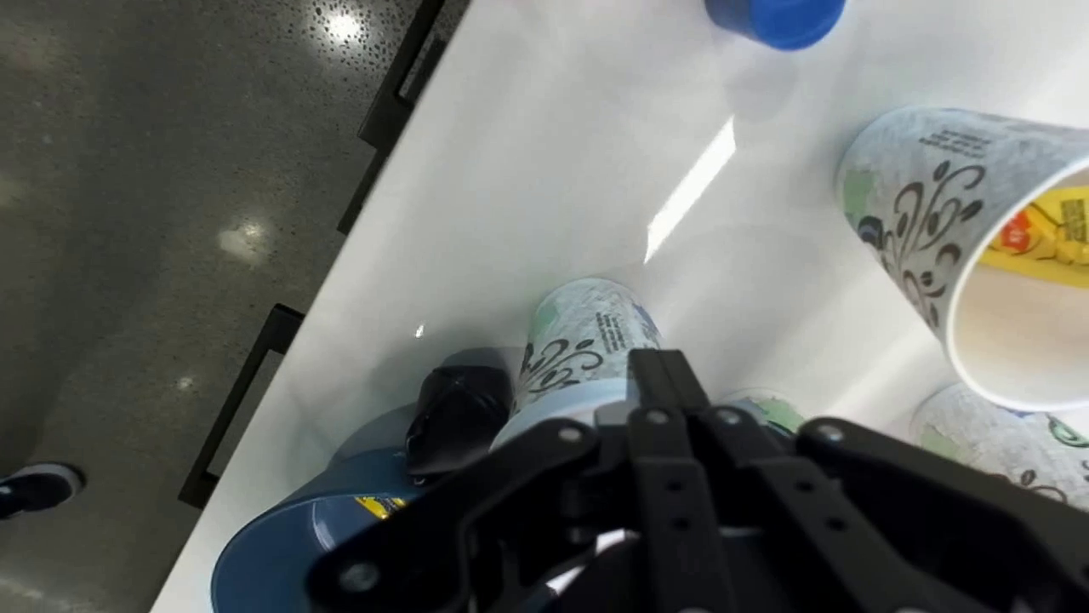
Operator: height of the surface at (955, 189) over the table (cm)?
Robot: 8.3
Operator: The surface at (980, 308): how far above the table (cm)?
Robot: 6.1
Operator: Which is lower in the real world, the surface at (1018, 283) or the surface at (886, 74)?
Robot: surface at (886, 74)
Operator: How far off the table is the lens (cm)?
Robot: 26.5
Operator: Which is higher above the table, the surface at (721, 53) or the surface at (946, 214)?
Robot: surface at (946, 214)
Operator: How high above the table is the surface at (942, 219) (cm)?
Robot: 8.7
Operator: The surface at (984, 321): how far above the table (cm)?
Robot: 6.9
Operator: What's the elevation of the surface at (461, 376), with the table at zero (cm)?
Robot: 2.3
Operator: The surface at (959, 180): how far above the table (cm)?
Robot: 8.1
